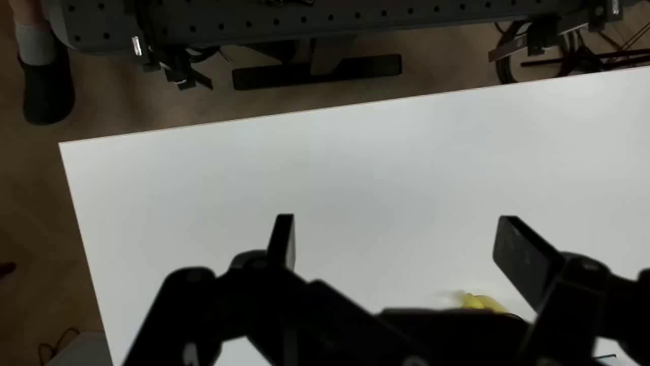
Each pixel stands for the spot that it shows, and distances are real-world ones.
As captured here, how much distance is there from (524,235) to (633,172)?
778 mm

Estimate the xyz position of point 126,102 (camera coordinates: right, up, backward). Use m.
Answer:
(-0.725, 0.297, -1.345)

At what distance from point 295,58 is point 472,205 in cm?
91.1

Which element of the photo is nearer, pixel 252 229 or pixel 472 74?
pixel 252 229

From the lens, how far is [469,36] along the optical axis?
1.41 meters

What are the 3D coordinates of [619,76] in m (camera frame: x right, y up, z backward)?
(0.534, 0.198, -0.682)

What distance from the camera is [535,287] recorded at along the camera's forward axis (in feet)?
0.43

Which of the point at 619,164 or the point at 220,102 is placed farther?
the point at 220,102

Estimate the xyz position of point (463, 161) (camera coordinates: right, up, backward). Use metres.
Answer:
(0.251, 0.043, -0.686)

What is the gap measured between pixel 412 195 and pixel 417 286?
180 millimetres

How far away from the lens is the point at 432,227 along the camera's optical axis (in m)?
0.70

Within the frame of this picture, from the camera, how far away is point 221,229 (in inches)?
26.28

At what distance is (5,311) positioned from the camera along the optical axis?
4.623 feet

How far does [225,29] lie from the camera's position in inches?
23.52

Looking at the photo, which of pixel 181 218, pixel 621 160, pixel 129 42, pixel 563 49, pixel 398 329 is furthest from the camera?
pixel 563 49

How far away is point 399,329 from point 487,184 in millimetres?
672

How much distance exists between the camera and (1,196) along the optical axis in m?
1.35

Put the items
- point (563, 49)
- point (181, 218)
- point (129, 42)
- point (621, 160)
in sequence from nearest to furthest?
point (129, 42)
point (181, 218)
point (621, 160)
point (563, 49)

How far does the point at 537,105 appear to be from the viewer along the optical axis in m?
0.68

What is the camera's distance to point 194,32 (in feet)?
1.96

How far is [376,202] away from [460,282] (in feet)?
0.77

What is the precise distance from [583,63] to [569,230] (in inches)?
35.49

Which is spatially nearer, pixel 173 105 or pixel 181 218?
pixel 181 218
